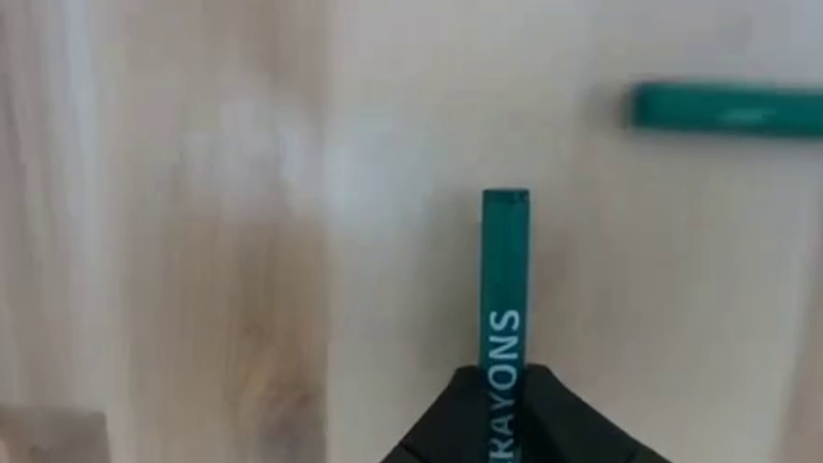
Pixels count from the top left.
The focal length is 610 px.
Q: Starting from the current fingertip position, how should the arm move in the gripper frame to reach the green crayon at (504, 327)?
A: 0.001 metres to the left / 0.016 metres up / 0.004 metres back
